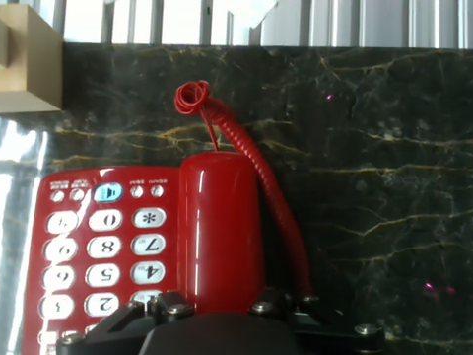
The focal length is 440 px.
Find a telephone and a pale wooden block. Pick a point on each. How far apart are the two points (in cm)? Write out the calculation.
Telephone: pixel (148, 230), depth ≈ 30.7 cm
Pale wooden block: pixel (16, 89), depth ≈ 29.6 cm
Gap in the image plane ≈ 12.7 cm
Depth gap = 30.7 - 29.6 = 1.1 cm
Distance = sqrt(gap in the image plane^2 + depth gap^2) = sqrt(12.7^2 + 1.1^2) = 12.7 cm
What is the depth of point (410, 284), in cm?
33.2
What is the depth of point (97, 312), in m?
0.293
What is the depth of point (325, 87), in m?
0.350
